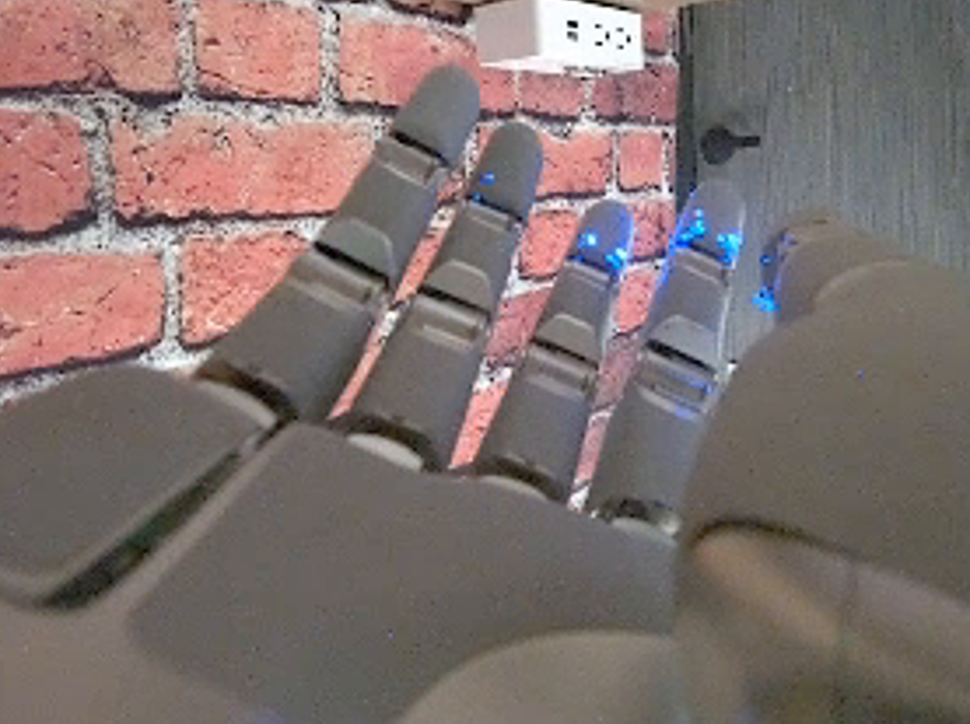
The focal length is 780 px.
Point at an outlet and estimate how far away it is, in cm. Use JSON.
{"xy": [544, 29], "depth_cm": 58.9}
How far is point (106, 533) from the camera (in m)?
0.060
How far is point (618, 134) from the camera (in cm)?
80.8
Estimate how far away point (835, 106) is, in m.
1.799
